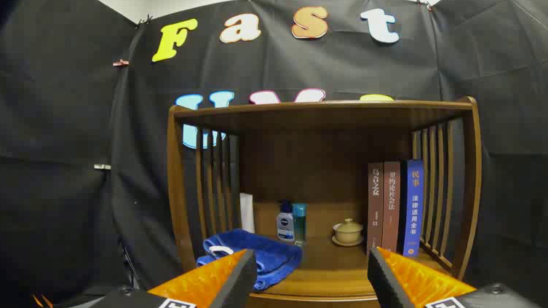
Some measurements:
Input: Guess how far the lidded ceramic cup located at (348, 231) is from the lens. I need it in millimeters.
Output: Maybe 572 mm.
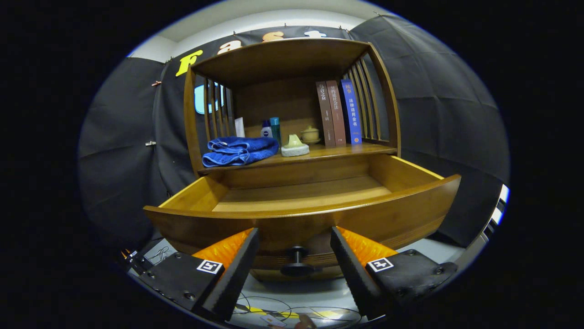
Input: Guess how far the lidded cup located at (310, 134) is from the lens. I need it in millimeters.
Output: Maybe 552 mm.
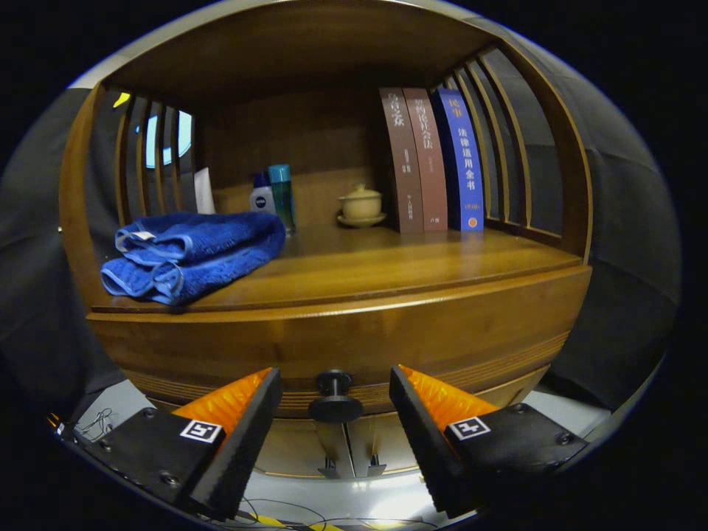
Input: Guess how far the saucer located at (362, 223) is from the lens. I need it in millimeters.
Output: Maybe 393 mm.
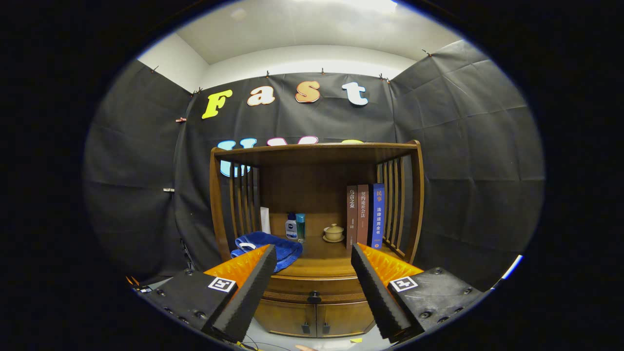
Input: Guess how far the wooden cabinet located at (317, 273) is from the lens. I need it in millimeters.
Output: Maybe 378 mm.
